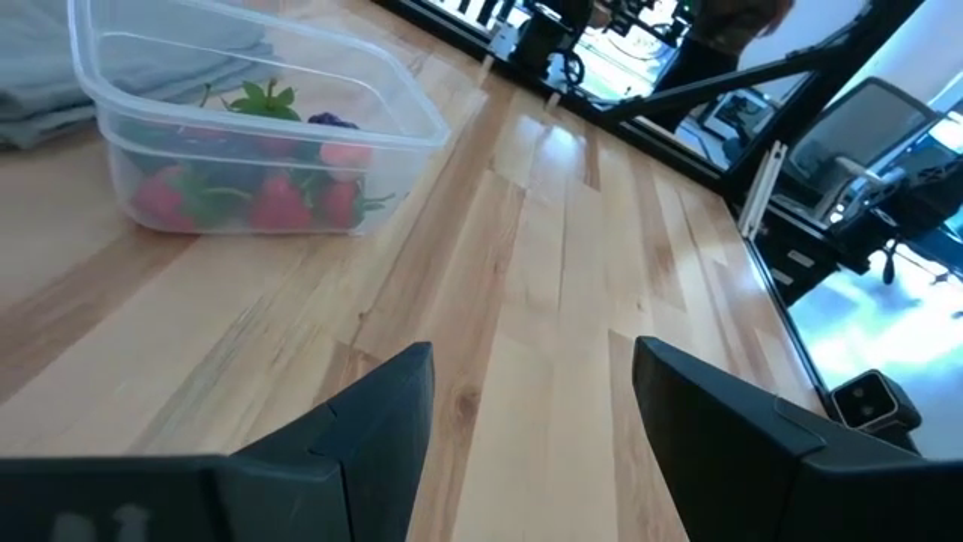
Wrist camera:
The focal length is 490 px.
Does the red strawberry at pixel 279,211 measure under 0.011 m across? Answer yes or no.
no
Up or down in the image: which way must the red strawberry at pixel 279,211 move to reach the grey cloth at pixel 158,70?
up
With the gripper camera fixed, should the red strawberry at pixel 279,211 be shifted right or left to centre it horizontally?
right
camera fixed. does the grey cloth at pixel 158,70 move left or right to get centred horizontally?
right
